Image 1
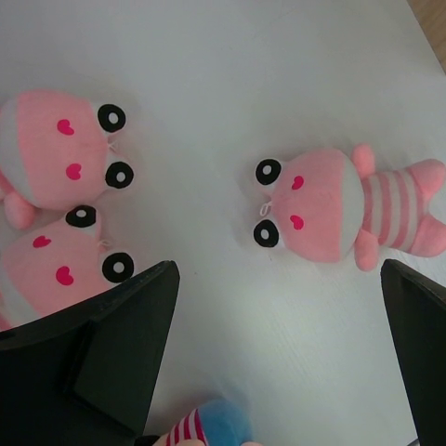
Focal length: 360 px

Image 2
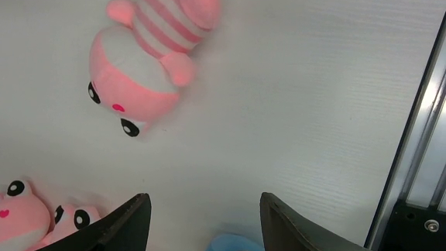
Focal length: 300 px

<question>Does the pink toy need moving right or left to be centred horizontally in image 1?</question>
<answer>Left</answer>
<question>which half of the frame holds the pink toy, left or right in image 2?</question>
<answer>Left</answer>
